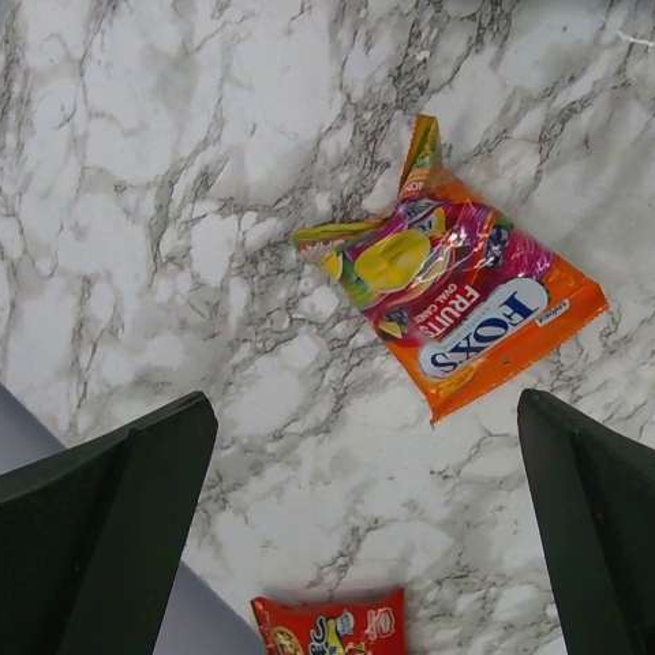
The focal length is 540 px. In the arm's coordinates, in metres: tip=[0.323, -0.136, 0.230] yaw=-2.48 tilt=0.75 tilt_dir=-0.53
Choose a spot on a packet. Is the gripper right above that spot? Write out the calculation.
Packet: at (470, 300)
Spot straight below the gripper: (475, 313)
Offset right in the image ≈ -0.003 m
Offset up in the image ≈ 0.007 m
Image right, in the arm's axes = (cos(yaw), sin(yaw)) = (cos(-2.48), sin(-2.48)) = (-0.789, -0.614)
Image up, in the arm's axes = (-sin(yaw), cos(yaw)) = (0.614, -0.789)
Move = offset right × image right + offset up × image up = -0.003 × (-0.789, -0.614) + 0.007 × (0.614, -0.789) = (0.007, -0.004) m
Target = tip + move = (0.323, -0.136) + (0.007, -0.004) = (0.330, -0.140) m
Distance to move = √(0.007² + (-0.004)²) = 0.008 m
Lined up (within 0.02 m)? 0.008 < 0.02, so yes
